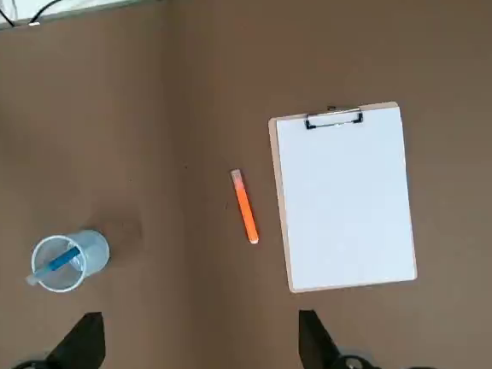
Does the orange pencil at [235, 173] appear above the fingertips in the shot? Yes.
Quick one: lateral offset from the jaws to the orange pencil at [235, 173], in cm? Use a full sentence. Taken left-right from the claw, the orange pencil at [235, 173] is located 3.0 cm to the right.
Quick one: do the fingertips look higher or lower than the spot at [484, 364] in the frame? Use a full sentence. The fingertips are higher in the frame.
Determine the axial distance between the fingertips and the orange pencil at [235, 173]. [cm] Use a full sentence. The along-axis distance from the fingertips to the orange pencil at [235, 173] works out to 43.8 cm.
